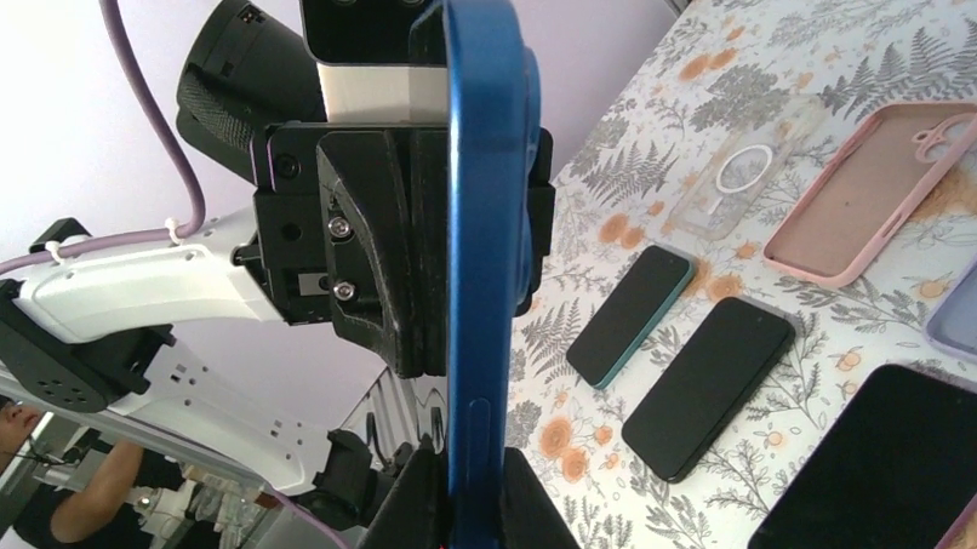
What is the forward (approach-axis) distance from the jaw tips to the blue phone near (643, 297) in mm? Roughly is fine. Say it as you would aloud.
Three hundred eighty millimetres.
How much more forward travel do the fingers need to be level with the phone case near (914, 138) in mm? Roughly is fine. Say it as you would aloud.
Three hundred twenty-one millimetres.
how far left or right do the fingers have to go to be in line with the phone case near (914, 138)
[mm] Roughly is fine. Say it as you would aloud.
Right by three hundred thirteen millimetres.
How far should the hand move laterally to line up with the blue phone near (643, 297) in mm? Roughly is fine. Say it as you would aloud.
Right by one hundred fifty-seven millimetres.
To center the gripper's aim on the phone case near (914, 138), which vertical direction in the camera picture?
Up.
